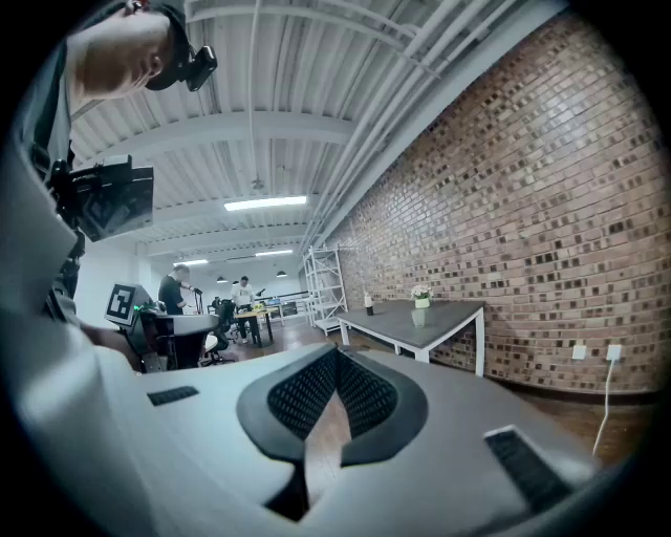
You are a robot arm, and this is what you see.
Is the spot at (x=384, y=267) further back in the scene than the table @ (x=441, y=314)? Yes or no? yes
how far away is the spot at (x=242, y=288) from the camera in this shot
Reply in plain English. The camera is 9.8 ft from the spot at (x=242, y=288).
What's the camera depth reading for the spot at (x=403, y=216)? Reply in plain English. I'd estimate 5.5 ft.
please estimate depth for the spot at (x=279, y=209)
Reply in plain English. Estimated at 10.7 ft.
